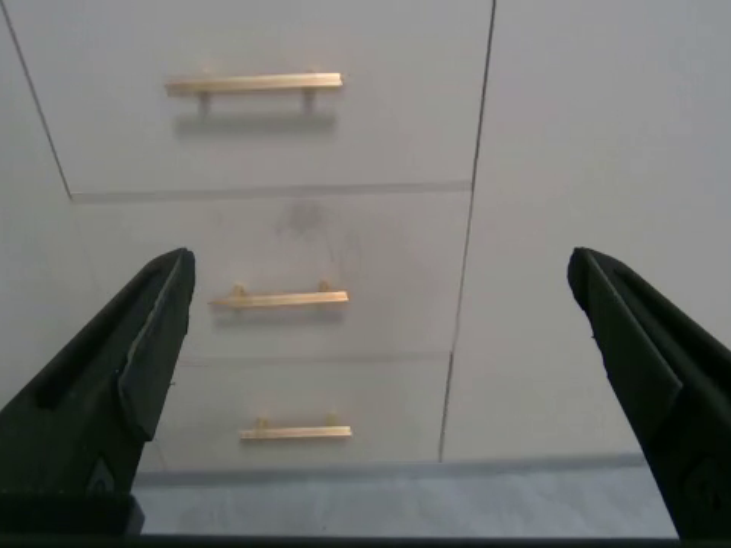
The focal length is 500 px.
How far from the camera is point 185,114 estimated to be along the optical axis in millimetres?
446

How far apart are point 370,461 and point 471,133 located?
53.7 cm

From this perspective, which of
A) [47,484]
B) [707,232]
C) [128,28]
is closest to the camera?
[47,484]

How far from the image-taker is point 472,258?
55.5cm

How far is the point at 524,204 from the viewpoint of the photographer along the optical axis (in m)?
0.520

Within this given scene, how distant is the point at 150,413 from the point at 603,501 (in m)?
0.847

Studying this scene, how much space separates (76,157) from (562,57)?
0.452 metres

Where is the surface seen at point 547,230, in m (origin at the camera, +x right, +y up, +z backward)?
(0.194, 0.046, -0.540)

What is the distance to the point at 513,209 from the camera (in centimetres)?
52.3

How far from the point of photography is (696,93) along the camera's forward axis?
0.464 metres

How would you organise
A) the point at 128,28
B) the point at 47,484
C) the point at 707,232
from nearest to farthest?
the point at 47,484 → the point at 128,28 → the point at 707,232

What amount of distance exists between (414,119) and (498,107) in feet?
0.252

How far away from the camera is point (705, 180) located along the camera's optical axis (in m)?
0.516

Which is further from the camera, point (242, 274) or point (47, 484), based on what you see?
point (242, 274)

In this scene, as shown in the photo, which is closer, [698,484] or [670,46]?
[698,484]

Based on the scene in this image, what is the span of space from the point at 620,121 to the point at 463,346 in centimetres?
30.5

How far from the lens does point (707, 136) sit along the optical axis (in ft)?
1.606

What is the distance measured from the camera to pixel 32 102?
431 millimetres

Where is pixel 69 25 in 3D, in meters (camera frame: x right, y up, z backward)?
(-0.243, 0.205, -0.398)

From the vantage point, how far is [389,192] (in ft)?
1.649

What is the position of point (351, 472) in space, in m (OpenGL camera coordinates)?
(-0.024, -0.317, -0.796)

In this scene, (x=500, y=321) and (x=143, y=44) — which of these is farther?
(x=500, y=321)

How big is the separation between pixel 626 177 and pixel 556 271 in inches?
4.82
